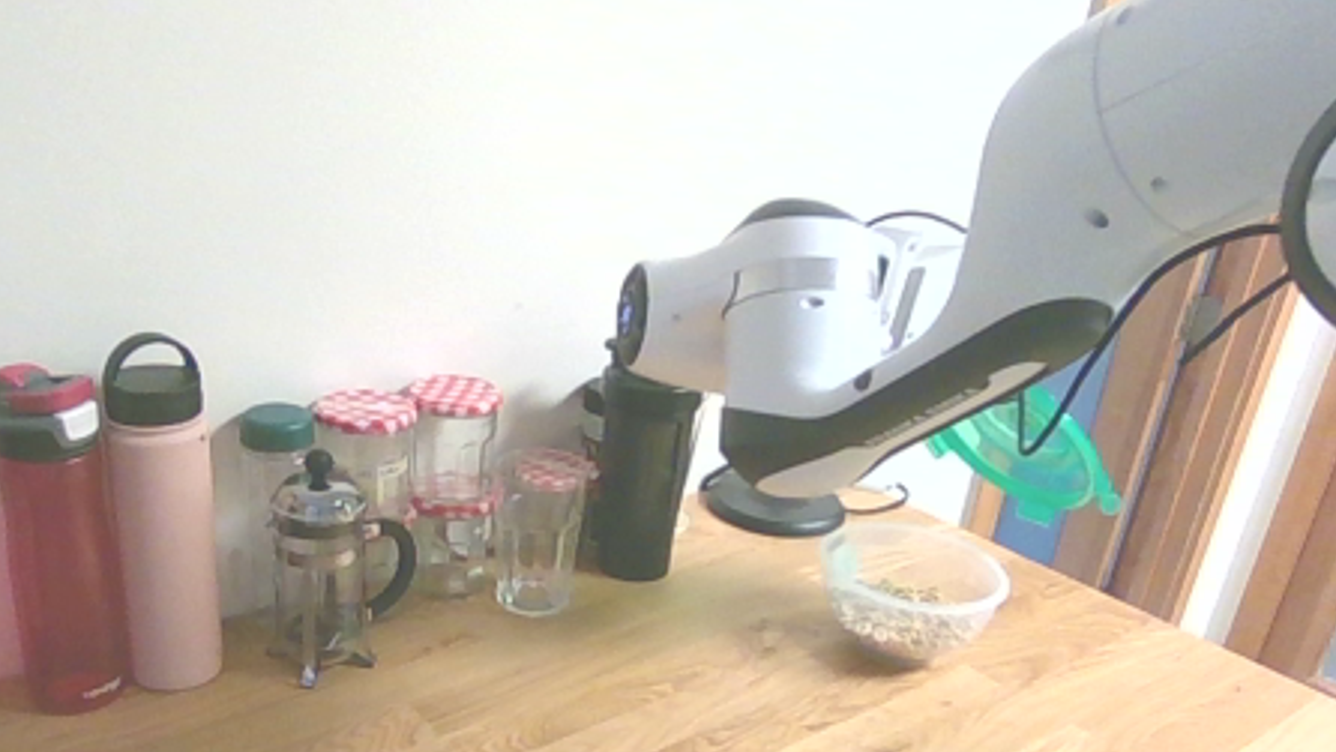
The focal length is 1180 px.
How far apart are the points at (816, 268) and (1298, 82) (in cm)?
28.6
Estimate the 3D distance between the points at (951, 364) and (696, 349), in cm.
21.7
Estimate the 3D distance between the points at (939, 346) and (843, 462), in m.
0.111
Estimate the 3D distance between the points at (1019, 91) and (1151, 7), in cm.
6.4
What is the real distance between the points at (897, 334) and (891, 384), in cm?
25.4
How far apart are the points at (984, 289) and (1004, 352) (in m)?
0.031
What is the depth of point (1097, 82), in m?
0.483
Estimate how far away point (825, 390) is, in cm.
67.5
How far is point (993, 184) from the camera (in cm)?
53.6
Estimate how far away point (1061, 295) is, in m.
0.531
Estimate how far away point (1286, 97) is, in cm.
42.9
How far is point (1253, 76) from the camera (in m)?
0.433
